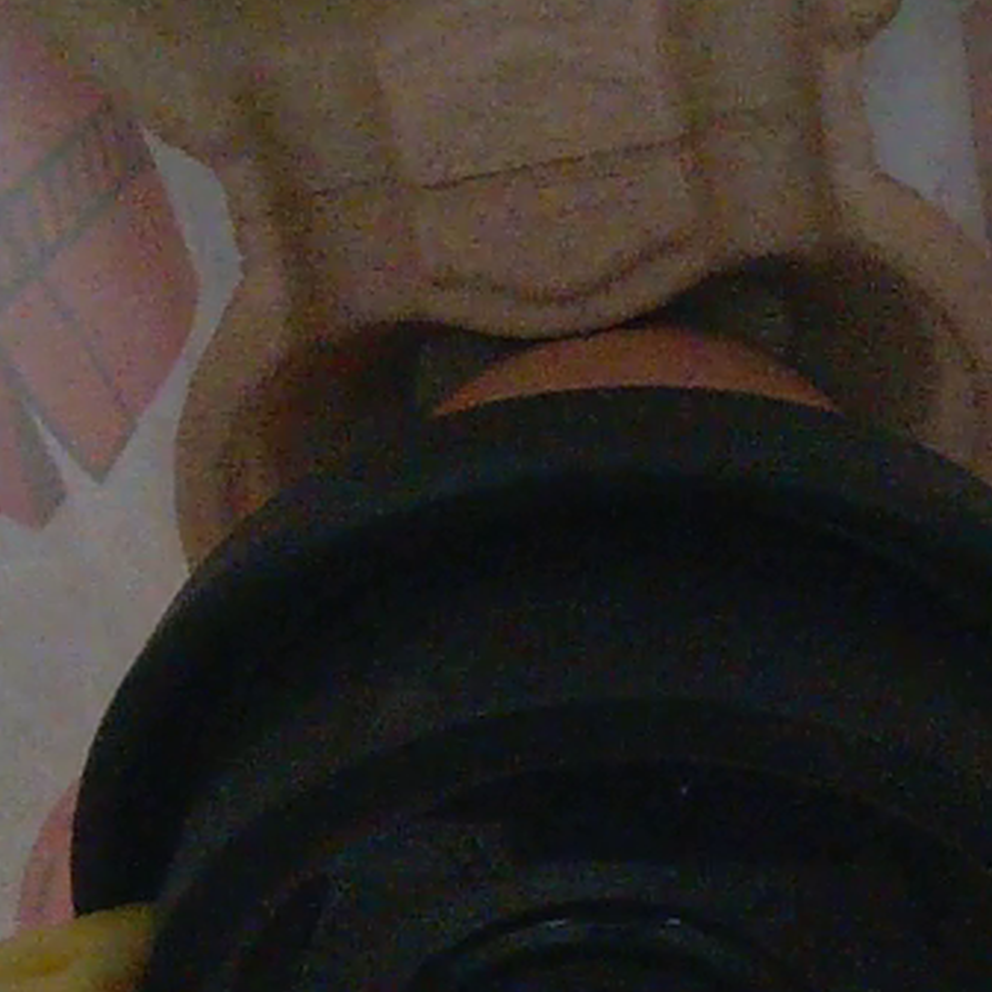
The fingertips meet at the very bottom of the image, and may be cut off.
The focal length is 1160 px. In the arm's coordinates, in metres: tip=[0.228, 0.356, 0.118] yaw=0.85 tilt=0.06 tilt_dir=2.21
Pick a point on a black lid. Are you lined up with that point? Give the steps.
Black lid: at (643, 802)
Going straight down, the gripper lands at: (643, 966)
Offset right in the picture ≈ -0.001 m
Offset up in the picture ≈ 0.027 m
Picture right, in the arm's axes = (cos(yaw), sin(yaw)) = (cos(0.85), sin(0.85)) = (0.660, 0.751)
Picture up, in the arm's axes = (-sin(yaw), cos(yaw)) = (-0.751, 0.660)
Move = offset right × picture right + offset up × picture up = -0.001 × (0.660, 0.751) + 0.027 × (-0.751, 0.660) = (-0.021, 0.017) m
Target = tip + move = (0.228, 0.356) + (-0.021, 0.017) = (0.207, 0.373) m
Distance to move = √((-0.021)² + 0.017²) = 0.027 m
Lined up (within 0.02 m)? 0.027 ≥ 0.02, so no
